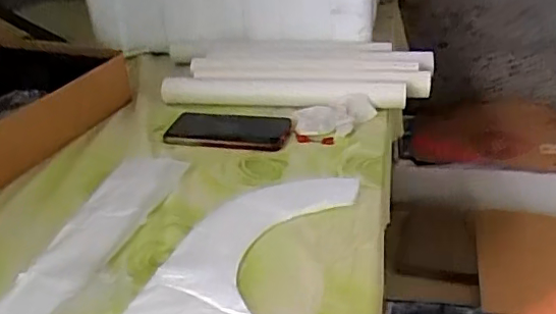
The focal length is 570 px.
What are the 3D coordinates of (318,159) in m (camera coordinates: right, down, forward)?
(0.050, 0.003, 0.714)

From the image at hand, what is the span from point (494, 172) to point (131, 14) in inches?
31.85

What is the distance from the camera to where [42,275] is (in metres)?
0.53

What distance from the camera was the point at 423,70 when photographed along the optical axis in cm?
87.6

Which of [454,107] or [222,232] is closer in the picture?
[222,232]

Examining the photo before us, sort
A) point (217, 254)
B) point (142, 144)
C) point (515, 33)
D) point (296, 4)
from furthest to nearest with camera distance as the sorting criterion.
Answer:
point (515, 33)
point (296, 4)
point (142, 144)
point (217, 254)

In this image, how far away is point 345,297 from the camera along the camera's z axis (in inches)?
20.15

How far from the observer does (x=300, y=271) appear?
0.54m

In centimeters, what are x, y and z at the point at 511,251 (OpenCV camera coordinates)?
(43.0, 17.4, 105.2)

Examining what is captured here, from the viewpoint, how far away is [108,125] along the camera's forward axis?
729 mm

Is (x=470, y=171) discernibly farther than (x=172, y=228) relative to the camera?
Yes

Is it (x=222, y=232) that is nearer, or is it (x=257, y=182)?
(x=222, y=232)

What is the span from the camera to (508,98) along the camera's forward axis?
59.22 inches

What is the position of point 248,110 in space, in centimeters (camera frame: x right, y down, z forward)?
(-4.1, -6.5, 80.5)

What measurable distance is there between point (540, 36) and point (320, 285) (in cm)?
119.1

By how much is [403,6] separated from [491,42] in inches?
9.74

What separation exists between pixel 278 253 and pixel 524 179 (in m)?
0.85

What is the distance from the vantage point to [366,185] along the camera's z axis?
2.142 feet

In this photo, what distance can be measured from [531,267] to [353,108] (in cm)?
49.3

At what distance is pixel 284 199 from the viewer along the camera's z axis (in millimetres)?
623

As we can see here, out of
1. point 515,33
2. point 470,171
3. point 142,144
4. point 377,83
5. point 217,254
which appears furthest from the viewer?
point 515,33

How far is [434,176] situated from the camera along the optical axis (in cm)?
124.1

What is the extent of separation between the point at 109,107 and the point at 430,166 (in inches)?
29.55
